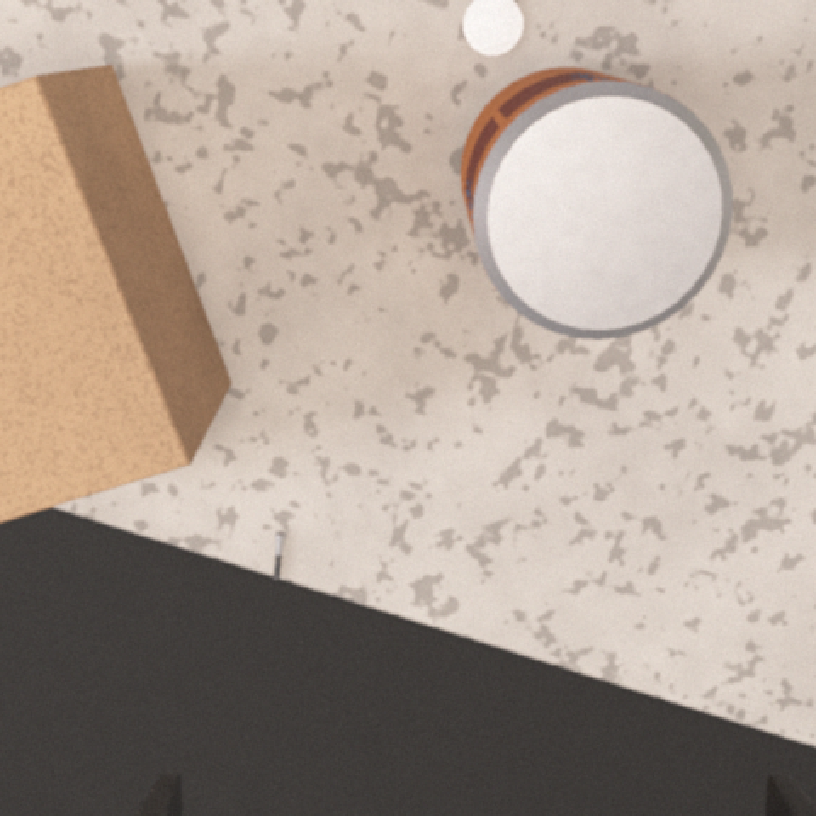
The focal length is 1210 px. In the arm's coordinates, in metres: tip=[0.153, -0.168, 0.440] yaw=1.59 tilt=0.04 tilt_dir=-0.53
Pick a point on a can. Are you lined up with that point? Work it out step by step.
Can: pixel (594, 201)
Where the gripper would land: (432, 236)
Offset right in the picture ≈ 0.044 m
Offset up in the picture ≈ 0.029 m
Picture right, in the arm's axes = (cos(yaw), sin(yaw)) = (cos(1.59), sin(1.59)) = (-0.019, 1.000)
Picture up, in the arm's axes = (-sin(yaw), cos(yaw)) = (-1.000, -0.019)
Move = offset right * picture right + offset up * picture up = 0.044 * (-0.019, 1.000) + 0.029 * (-1.000, -0.019) = (-0.030, 0.043) m
New position = tip + move = (0.153, -0.168) + (-0.030, 0.043) = (0.123, -0.125) m
Distance to move = sqrt((-0.030)^2 + 0.043^2) = 0.052 m
Lined up (within 0.02 m)? 0.052 >= 0.02, so no
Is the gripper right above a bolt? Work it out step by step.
Bolt: pixel (279, 553)
Where the gripper would land: (432, 236)
Offset right in the picture ≈ -0.061 m
Offset up in the picture ≈ -0.129 m
Picture right, in the arm's axes = (cos(yaw), sin(yaw)) = (cos(1.59), sin(1.59)) = (-0.019, 1.000)
Picture up, in the arm's axes = (-sin(yaw), cos(yaw)) = (-1.000, -0.019)
Move = offset right * picture right + offset up * picture up = -0.061 * (-0.019, 1.000) + (-0.129) * (-1.000, -0.019) = (0.130, -0.059) m
New position = tip + move = (0.153, -0.168) + (0.130, -0.059) = (0.283, -0.227) m
Distance to move = sqrt(0.130^2 + (-0.059)^2) = 0.143 m
Lined up (within 0.02 m)? 0.143 >= 0.02, so no
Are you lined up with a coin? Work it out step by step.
Coin: pixel (493, 26)
Where the gripper would land: (432, 236)
Offset right in the picture ≈ 0.020 m
Offset up in the picture ≈ 0.076 m
Picture right, in the arm's axes = (cos(yaw), sin(yaw)) = (cos(1.59), sin(1.59)) = (-0.019, 1.000)
Picture up, in the arm's axes = (-sin(yaw), cos(yaw)) = (-1.000, -0.019)
Move = offset right * picture right + offset up * picture up = 0.020 * (-0.019, 1.000) + 0.076 * (-1.000, -0.019) = (-0.076, 0.019) m
New position = tip + move = (0.153, -0.168) + (-0.076, 0.019) = (0.077, -0.149) m
Distance to move = sqrt((-0.076)^2 + 0.019^2) = 0.078 m
Lined up (within 0.02 m)? 0.078 >= 0.02, so no
